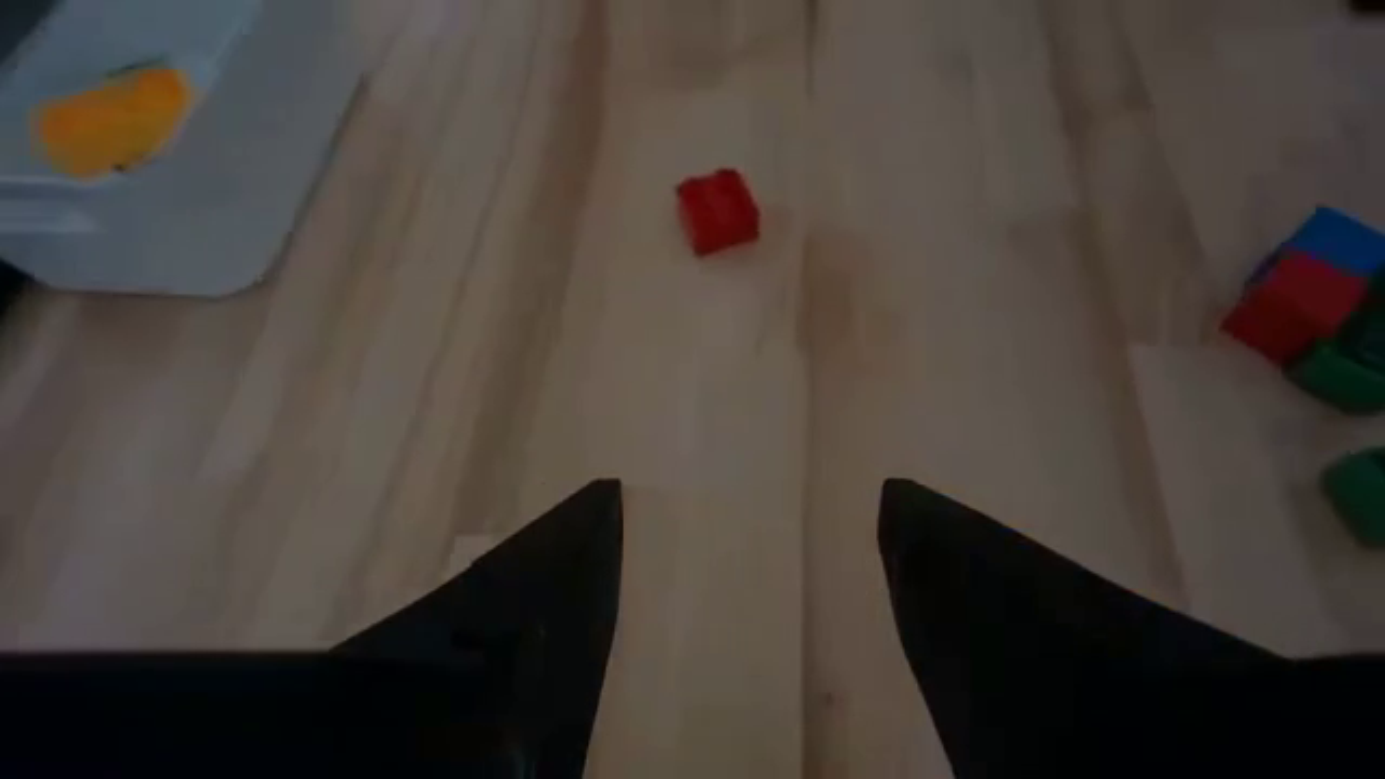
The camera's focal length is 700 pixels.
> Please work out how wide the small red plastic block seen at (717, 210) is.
3.6cm
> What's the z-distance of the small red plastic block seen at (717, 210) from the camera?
32.5cm
